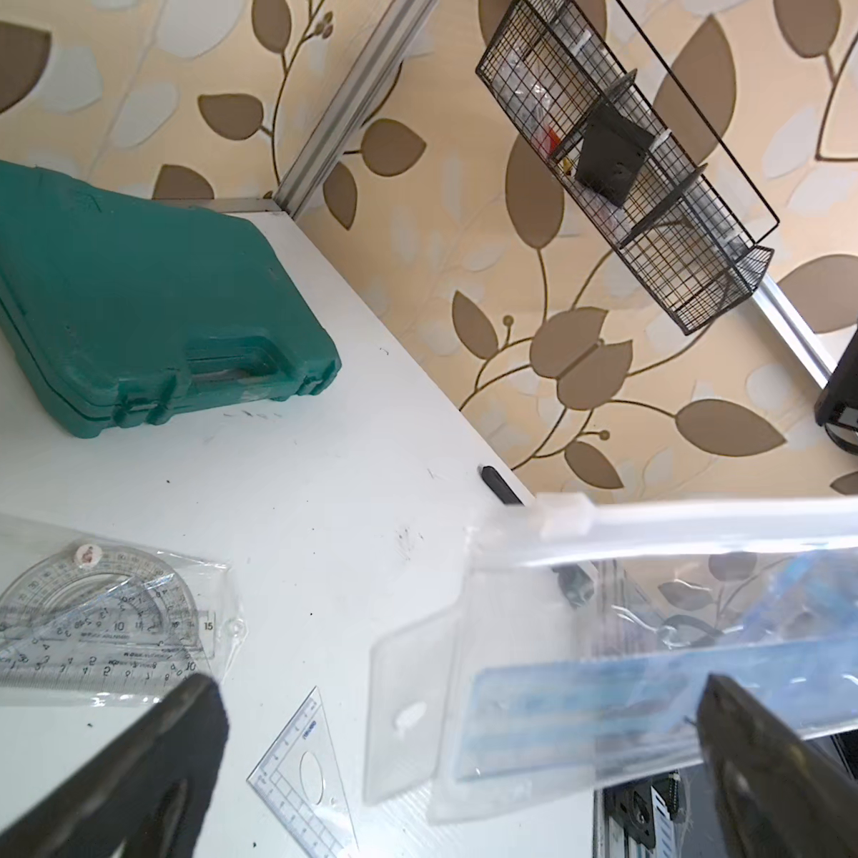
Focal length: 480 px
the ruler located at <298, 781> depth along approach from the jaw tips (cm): 11
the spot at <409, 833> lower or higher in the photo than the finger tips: lower
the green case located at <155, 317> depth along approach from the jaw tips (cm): 28
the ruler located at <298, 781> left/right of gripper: left
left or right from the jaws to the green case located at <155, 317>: left
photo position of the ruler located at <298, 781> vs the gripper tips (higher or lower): lower
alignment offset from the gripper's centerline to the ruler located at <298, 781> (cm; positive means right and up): (-10, -23)
